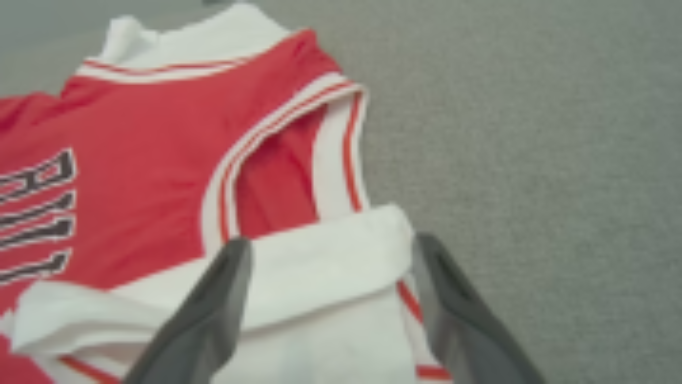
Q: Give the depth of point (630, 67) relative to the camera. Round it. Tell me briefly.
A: Looks like 21 cm.
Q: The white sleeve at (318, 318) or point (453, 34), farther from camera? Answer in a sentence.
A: Point (453, 34) is the farther one.
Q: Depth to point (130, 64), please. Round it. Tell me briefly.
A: Close to 28 cm.
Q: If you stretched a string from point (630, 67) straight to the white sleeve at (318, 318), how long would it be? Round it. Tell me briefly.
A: Close to 20 cm.
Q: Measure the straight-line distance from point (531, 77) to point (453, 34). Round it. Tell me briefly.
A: approx 6 cm
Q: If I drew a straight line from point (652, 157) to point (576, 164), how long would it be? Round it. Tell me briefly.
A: Approximately 3 cm.
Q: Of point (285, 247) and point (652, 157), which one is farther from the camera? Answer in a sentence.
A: It's point (652, 157).
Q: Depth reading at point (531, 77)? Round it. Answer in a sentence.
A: I'd estimate 22 cm.
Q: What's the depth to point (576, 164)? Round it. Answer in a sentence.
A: I'd estimate 17 cm.
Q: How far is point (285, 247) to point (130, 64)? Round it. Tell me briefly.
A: Best guess: 21 cm.
